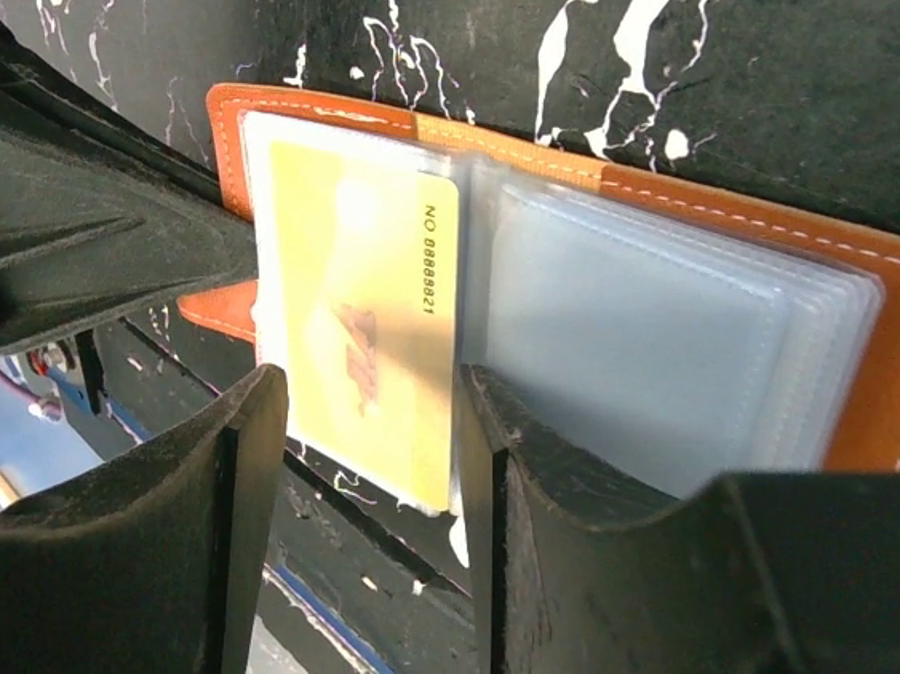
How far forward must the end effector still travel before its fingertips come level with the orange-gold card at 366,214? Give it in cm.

2.8 cm

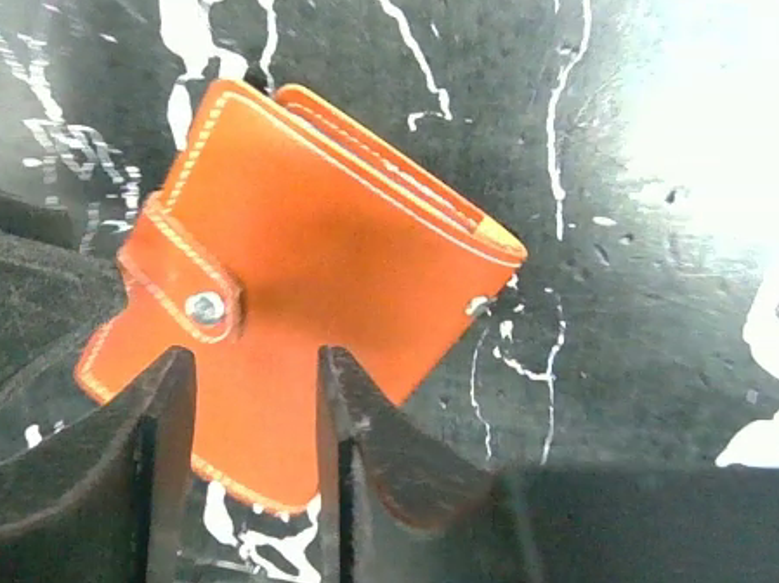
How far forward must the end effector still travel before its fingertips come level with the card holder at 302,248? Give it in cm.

3.7 cm

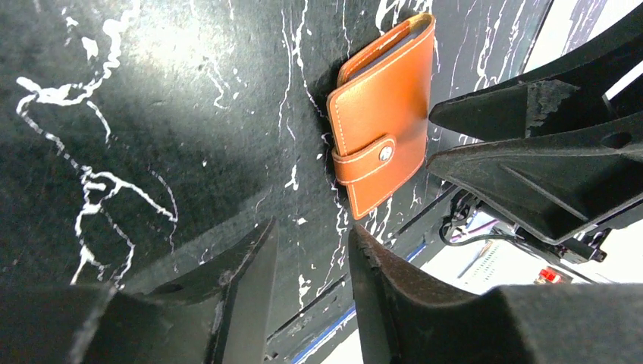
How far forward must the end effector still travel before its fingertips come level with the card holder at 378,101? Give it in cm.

5.8 cm

